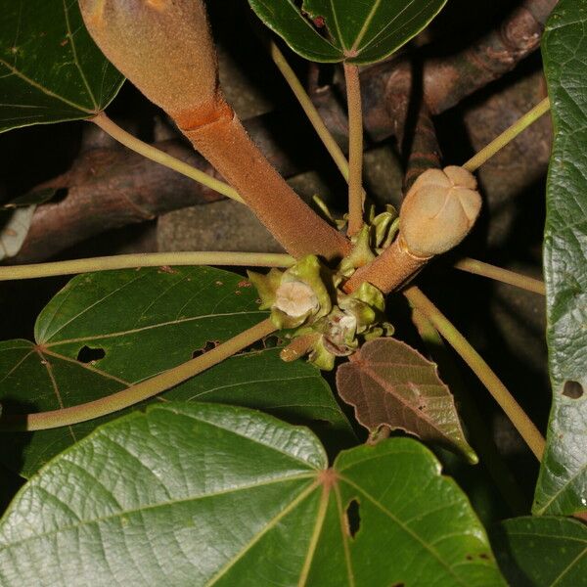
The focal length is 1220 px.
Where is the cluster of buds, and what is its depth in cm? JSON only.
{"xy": [320, 311], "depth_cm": 39.5}
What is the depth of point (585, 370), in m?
0.38
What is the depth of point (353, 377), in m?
0.41
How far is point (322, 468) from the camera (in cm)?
37.2
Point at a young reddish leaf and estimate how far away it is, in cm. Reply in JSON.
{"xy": [401, 393], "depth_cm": 40.7}
